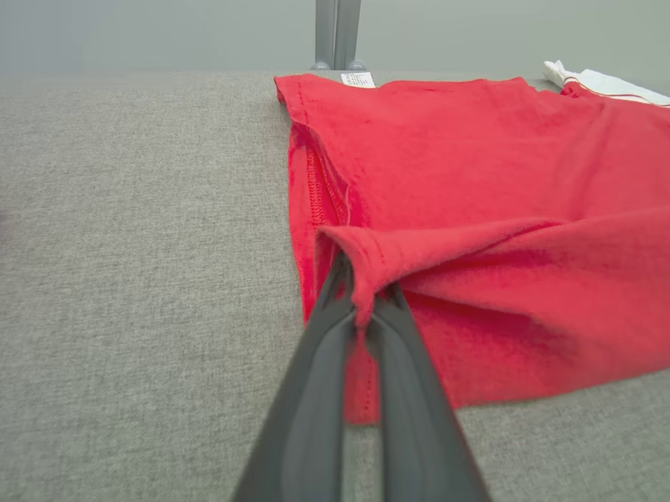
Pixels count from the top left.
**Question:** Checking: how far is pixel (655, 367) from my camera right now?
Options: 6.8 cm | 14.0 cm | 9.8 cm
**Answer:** 14.0 cm

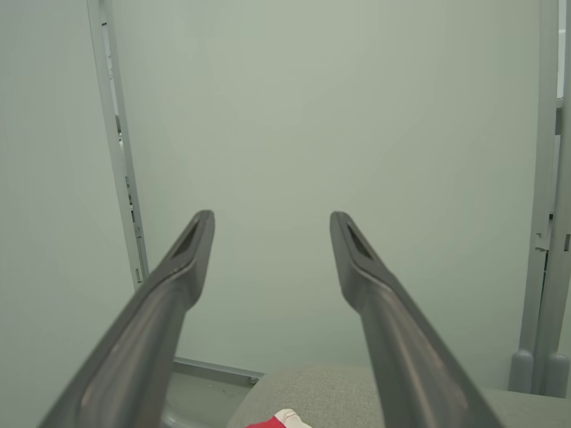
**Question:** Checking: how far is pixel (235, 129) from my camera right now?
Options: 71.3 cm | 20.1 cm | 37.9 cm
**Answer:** 71.3 cm

